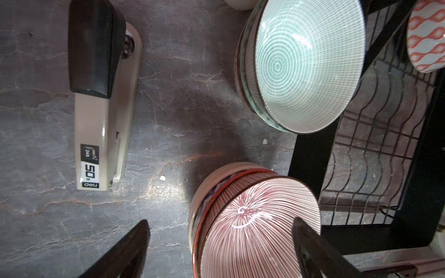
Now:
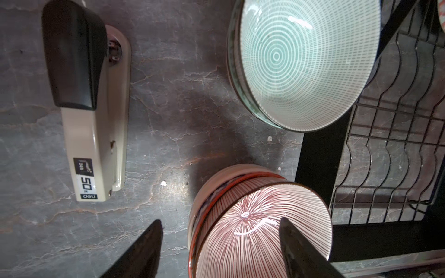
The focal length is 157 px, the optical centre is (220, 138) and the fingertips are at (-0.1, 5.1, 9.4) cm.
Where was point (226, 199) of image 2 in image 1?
[231, 189]
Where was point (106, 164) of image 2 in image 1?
[111, 153]
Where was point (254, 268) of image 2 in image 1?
[248, 261]
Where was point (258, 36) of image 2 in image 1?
[263, 47]
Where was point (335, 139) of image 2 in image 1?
[324, 145]
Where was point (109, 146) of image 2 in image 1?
[115, 136]
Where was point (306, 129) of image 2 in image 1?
[303, 131]
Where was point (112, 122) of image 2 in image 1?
[117, 113]
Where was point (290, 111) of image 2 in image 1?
[288, 115]
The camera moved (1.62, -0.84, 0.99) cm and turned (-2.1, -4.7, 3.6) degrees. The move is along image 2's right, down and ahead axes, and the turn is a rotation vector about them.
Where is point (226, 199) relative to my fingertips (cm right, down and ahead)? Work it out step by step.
In image 1: (231, 189)
Lens distortion: small
Without the rotation = (231, 189) rotated by (2.1, 4.7, -3.6) degrees = (247, 182)
Shift in x = 247 - 226 = 21 px
Pixels from centre = 247 - 220 = 27 px
Depth = (focal length * move right - pixels from centre * move ahead) / shift = (157 * 1.62 - 27 * 0.99) / 21 = (254.34 - 26.73) / 21 = 227.61 / 21 = 10.8 cm
Right of the camera ~ 0.4 cm
Down from the camera ~ 3.9 cm
From the fingertips = (right, down, depth) - fingertips = (0.4, 3.9, 10.8) - (-0.1, 5.1, 9.4) = (0.5, -1.2, 1.4) cm
Is that point where the fingertips would close? no
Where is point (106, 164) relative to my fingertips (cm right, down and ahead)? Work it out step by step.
In image 1: (111, 153)
Lens distortion: small
Without the rotation = (111, 153) rotated by (2.1, 4.7, -3.6) degrees = (130, 153)
Shift in x = 130 - 106 = 24 px
Pixels from centre = 130 - 220 = -90 px
Depth = (focal length * move right - pixels from centre * move ahead) / shift = (157 * 1.62 - (-90) * 0.99) / 24 = (254.34 - (-89.1)) / 24 = 343.44 / 24 = 14.3 cm
Right of the camera = (x - centre x) * depth / focal length = (106 - 220) * 14.3 / 157 = -10.4 cm
Down from the camera = (y - centre y) * depth / focal length = (164 - 138) * 14.3 / 157 = 2.4 cm
From the fingertips = (right, down, depth) - fingertips = (-10.4, 2.4, 14.3) - (-0.1, 5.1, 9.4) = (-10.3, -2.7, 4.9) cm
Is that point where the fingertips would close? no
